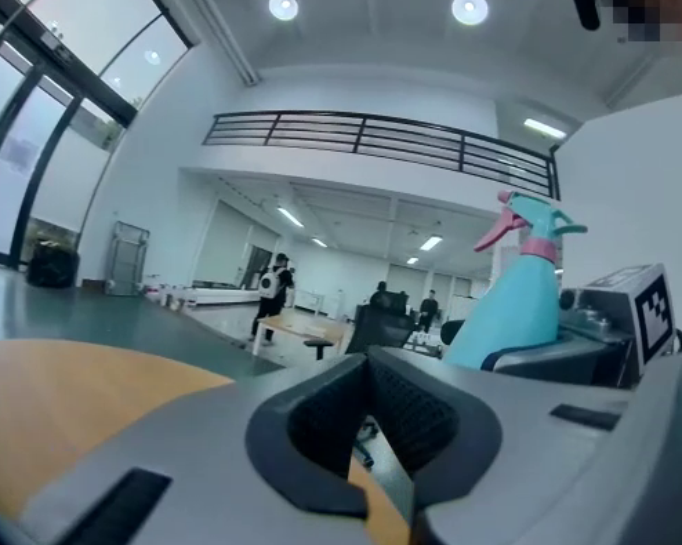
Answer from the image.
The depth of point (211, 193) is 3.7 metres.
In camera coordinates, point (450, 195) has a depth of 2.0 metres.
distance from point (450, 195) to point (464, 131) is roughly 1.1 metres
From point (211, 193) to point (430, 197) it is 4.0 metres.
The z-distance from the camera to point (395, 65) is 2.3 metres.
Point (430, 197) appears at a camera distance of 2.1 metres.
